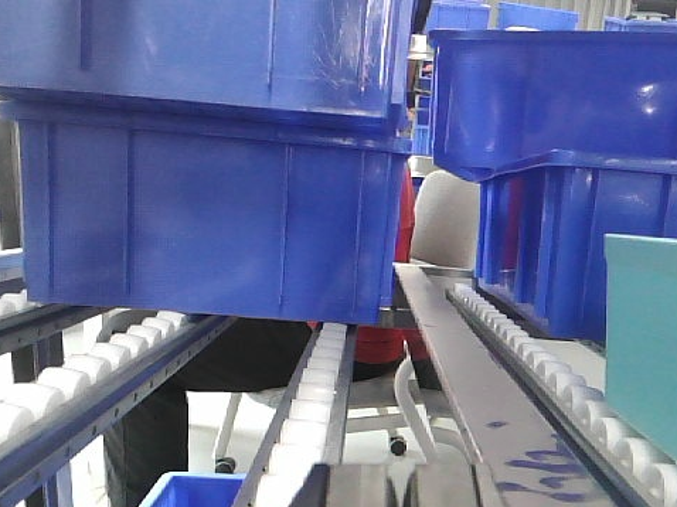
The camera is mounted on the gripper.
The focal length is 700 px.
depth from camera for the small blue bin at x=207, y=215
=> approximately 61.2 cm
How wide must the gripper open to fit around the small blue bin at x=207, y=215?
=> approximately 17.1 cm
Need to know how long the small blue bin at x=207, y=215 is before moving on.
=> approximately 31.5 cm
